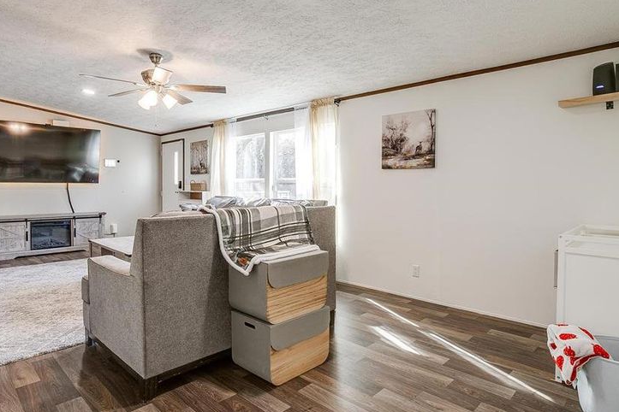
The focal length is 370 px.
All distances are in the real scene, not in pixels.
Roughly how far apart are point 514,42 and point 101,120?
6.71 m

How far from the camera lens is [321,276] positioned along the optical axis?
2.50 m

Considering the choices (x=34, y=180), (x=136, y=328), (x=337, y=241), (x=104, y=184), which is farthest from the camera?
(x=104, y=184)

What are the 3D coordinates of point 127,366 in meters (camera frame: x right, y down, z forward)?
(-1.09, 0.95, 2.14)

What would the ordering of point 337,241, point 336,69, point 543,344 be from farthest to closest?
1. point 337,241
2. point 336,69
3. point 543,344

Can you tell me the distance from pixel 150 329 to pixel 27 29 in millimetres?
2772

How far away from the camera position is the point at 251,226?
247 centimetres

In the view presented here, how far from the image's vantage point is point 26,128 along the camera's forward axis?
5669 millimetres

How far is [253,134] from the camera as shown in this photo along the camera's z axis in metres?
5.69

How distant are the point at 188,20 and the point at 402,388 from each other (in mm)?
2876

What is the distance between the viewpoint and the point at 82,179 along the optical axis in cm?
637

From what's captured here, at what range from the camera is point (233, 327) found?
7.76 feet

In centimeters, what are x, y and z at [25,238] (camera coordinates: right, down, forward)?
(-454, 53, 553)

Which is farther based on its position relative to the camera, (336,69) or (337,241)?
(337,241)

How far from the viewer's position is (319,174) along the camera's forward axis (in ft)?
15.2

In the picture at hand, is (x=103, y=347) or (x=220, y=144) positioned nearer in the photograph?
(x=103, y=347)

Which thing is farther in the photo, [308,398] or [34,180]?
[34,180]

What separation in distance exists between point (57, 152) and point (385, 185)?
5.60 meters

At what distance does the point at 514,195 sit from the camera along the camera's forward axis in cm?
342

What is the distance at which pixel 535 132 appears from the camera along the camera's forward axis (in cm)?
328

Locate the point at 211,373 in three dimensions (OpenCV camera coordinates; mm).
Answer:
(-629, 1061, 2348)

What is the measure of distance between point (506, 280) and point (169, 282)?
2950 mm

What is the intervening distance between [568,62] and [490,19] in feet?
3.46
